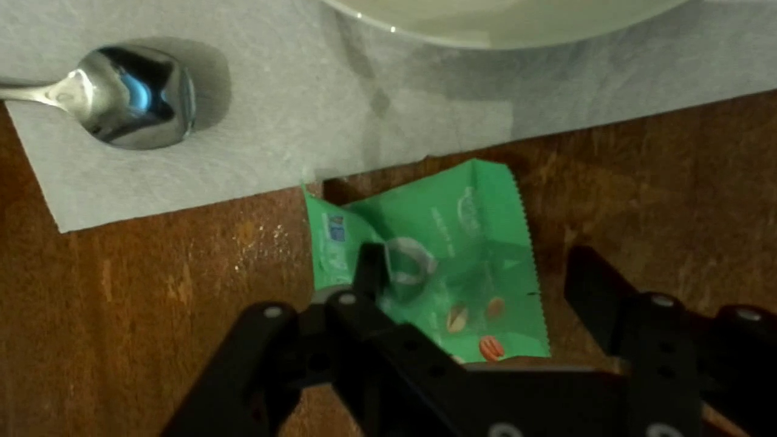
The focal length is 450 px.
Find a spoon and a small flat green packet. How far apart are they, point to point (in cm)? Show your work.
Spoon: pixel (136, 97), depth ≈ 15.1 cm
Small flat green packet: pixel (467, 242), depth ≈ 16.3 cm
Difference in the image plane ≈ 12.5 cm
Depth difference = 16.3 − 15.1 = 1.2 cm
Distance = √(difference in the image plane² + depth difference²) = √(12.5² + 1.2²) = 12.6 cm
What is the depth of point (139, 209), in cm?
18.7
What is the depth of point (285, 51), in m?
0.17
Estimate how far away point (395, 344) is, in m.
0.09
